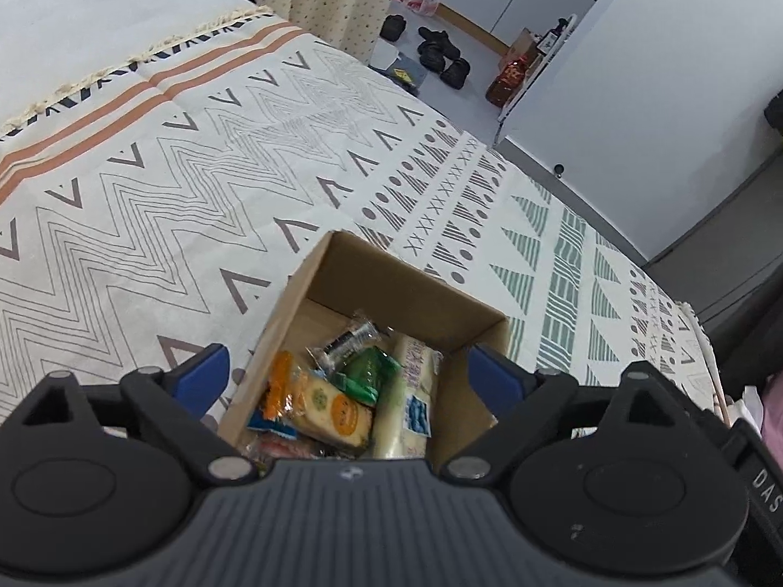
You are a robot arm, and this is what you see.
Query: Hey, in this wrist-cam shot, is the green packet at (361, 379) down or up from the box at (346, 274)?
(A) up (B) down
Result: B
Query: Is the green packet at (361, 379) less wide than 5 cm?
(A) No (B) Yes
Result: B
